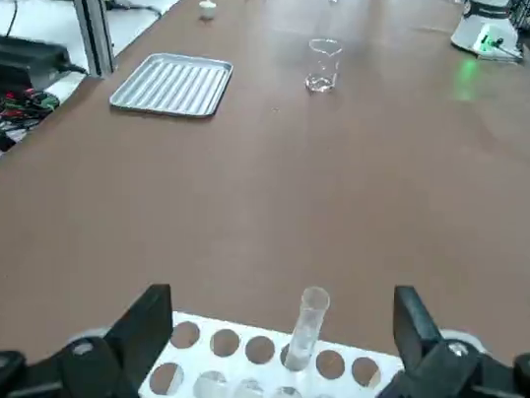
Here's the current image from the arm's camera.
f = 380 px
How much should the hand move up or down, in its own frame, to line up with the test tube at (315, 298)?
down 0.05 m
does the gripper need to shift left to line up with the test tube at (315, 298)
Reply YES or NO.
NO
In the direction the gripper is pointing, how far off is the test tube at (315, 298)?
0.09 m
